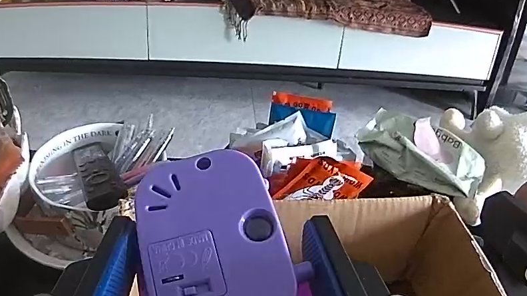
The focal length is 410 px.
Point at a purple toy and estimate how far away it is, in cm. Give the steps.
Pixel: (220, 280)
Endpoints: (140, 274), (287, 248)
Apparent size = sqrt((287 - 140)^2 + (274 - 248)^2) = 149 px
True size ≈ 3.8 cm
Depth = focal length * true size / apparent size = 410 * 3.8 / 149 = 10.5 cm
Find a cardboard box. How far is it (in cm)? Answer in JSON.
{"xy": [420, 244], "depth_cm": 27.9}
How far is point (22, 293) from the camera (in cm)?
35.2
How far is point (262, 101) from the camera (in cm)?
148.3
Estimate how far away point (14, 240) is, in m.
0.381
